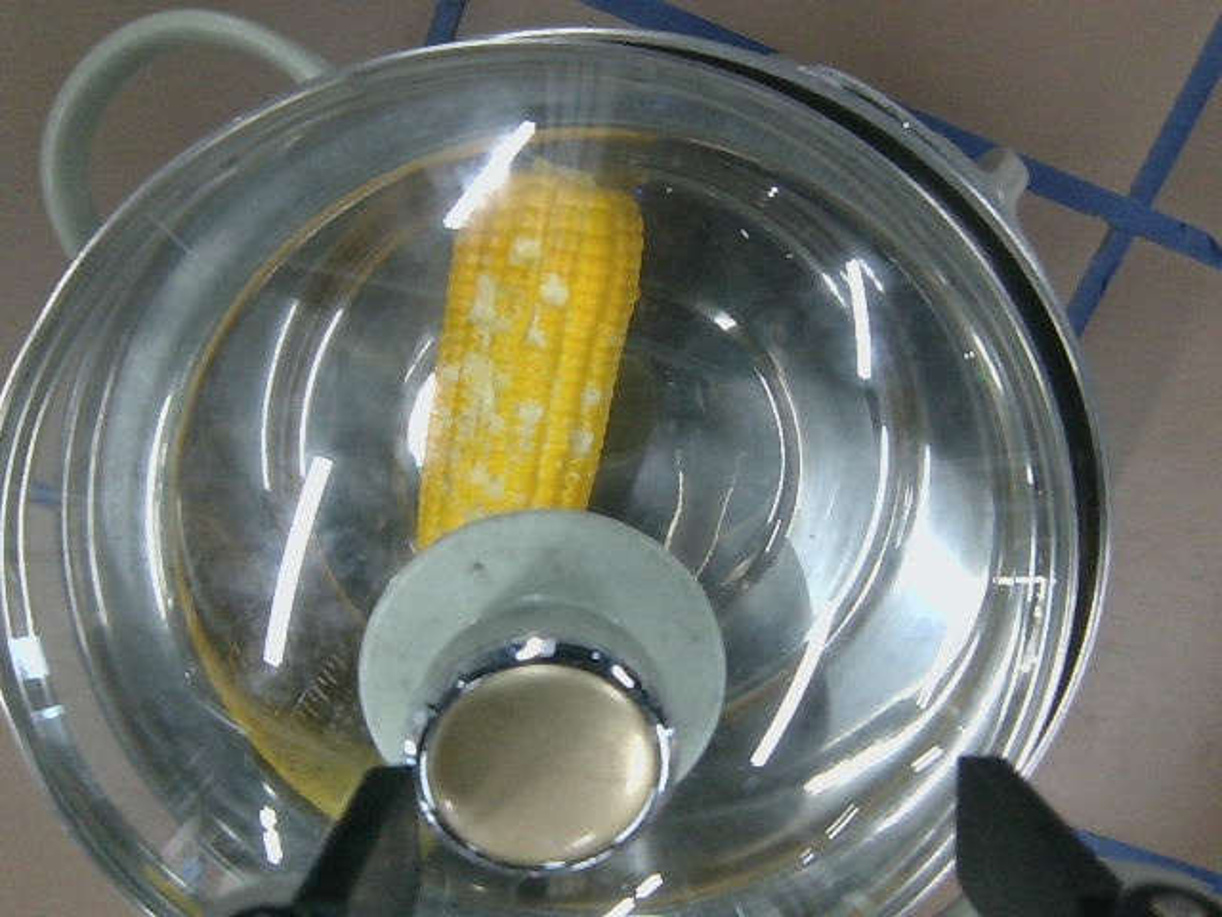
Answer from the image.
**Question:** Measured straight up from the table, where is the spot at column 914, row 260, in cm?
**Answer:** Approx. 11.7 centimeters.

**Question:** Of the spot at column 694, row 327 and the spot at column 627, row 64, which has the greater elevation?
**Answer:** The spot at column 627, row 64.

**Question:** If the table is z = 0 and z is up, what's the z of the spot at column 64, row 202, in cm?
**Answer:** Approx. 12.2 centimeters.

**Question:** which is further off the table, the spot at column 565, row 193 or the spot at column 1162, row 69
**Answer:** The spot at column 565, row 193.

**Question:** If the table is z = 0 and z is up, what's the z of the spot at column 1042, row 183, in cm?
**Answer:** Approx. 0.0 centimeters.

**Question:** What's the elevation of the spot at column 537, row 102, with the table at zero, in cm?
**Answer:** Approx. 12.4 centimeters.

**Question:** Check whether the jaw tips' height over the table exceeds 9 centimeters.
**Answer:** Yep.

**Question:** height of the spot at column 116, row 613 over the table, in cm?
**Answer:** Approx. 13.1 centimeters.

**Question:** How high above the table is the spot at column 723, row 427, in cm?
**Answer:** Approx. 4.2 centimeters.

